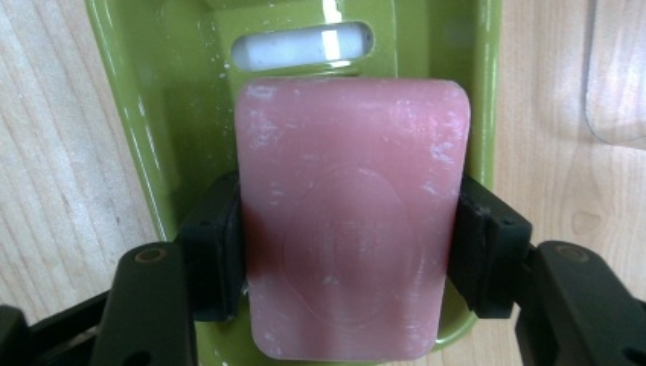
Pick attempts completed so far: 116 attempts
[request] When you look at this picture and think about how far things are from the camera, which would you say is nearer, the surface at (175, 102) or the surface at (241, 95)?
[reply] the surface at (241, 95)
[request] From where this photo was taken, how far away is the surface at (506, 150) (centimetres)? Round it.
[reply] 13 centimetres
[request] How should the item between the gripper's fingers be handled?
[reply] Grip it firmly but gently, since its smooth surface could slip or get dented.
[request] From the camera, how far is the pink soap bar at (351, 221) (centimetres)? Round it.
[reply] 7 centimetres
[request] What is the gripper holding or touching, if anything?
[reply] A pink bar of soap
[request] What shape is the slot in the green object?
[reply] The slot is an elongated rectangle with rounded ends.
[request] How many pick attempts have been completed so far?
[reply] So far, 116 pick attempts have been completed.
